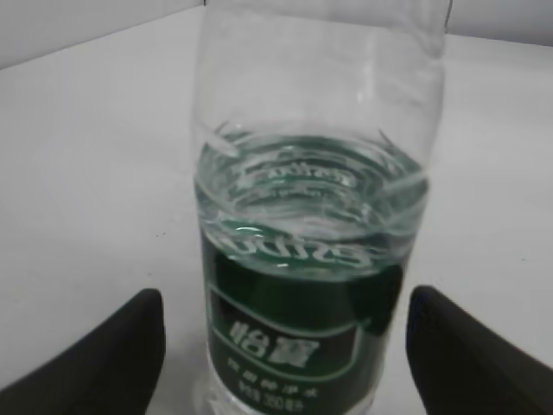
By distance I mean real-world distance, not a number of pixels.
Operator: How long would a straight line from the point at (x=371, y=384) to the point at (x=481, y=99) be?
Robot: ~351 millimetres
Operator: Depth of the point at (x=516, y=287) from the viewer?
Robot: ~201 millimetres
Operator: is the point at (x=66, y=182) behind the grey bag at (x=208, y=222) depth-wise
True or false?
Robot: not in frame
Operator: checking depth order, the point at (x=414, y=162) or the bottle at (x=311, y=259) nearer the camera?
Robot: the bottle at (x=311, y=259)
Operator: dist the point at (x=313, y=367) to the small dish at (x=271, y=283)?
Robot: not in the image
